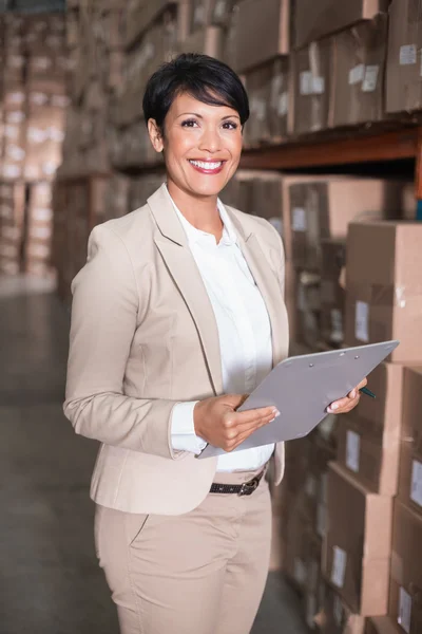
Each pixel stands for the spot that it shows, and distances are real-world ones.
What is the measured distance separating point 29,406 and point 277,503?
8.85ft

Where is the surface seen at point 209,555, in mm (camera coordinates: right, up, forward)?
(-3, -452, 1513)

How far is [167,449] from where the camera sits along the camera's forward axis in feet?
4.41

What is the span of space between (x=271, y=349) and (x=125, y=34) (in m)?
4.58

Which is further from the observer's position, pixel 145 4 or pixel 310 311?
pixel 145 4

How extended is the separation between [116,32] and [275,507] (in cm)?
405

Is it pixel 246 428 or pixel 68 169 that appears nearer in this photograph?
pixel 246 428

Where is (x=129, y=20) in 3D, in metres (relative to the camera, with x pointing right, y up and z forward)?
(-0.53, 1.93, 5.20)

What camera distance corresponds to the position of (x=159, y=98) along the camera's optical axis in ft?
4.89

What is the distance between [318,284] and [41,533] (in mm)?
1703

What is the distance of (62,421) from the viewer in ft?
16.3

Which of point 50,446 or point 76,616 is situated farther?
point 50,446

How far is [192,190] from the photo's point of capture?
4.94ft

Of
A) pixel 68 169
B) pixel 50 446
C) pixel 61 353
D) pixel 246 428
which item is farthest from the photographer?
pixel 68 169

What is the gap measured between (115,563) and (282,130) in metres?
1.81

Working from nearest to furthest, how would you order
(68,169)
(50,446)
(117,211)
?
(50,446)
(117,211)
(68,169)

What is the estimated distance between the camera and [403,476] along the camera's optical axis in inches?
80.0

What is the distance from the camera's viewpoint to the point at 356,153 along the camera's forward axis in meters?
2.55

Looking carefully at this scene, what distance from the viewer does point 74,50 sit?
885cm

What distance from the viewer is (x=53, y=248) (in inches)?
444

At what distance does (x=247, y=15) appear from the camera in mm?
3012

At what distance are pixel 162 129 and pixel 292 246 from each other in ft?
4.31

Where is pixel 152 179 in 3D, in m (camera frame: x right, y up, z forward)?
(-0.36, 0.85, 4.93)
